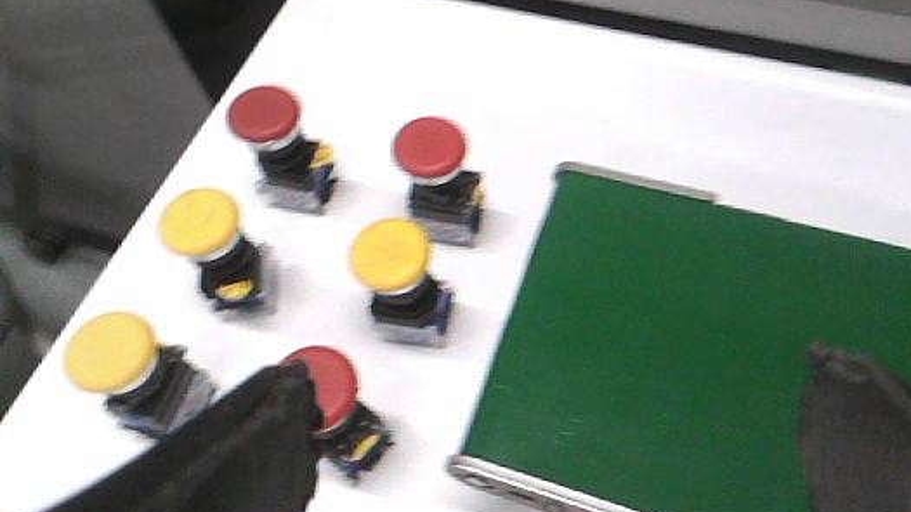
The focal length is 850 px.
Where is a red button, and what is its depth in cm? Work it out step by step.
Location: (264, 115)
Endpoints: (228, 114), (299, 114)
Apparent size = 299 − 228 = 71 px
Actual size ≈ 3.6 cm
Depth = focal length × actual size / apparent size = 850 × 3.6 / 71 = 43.1 cm
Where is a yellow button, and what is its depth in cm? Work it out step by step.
Location: (110, 353)
Endpoints: (65, 352), (157, 352)
Apparent size = 157 − 65 = 92 px
Actual size ≈ 3.8 cm
Depth = focal length × actual size / apparent size = 850 × 3.8 / 92 = 35.1 cm
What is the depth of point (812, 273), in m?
0.383
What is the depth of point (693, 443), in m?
0.342
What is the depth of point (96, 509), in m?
0.074
